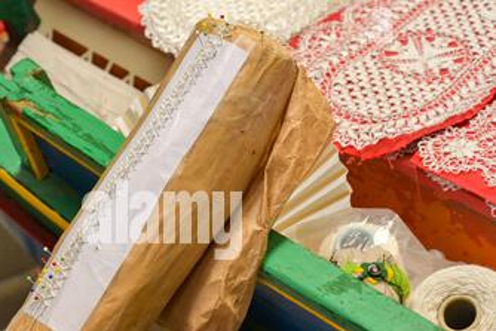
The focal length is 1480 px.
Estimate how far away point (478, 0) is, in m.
1.909
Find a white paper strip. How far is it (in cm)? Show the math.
Pixel: (140, 181)
Edges: (51, 327), (226, 42)
Size in the image = √((226 - 51)² + (327 - 42)²) = 334 px
Actual size ≈ 35.5 cm
Depth = focal length · actual size / size in the image = 1480 · 35.5 / 334 = 157.3 cm
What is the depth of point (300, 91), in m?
1.607
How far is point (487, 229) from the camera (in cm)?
173.1
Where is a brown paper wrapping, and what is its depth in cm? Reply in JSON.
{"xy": [146, 261], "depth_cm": 155.7}
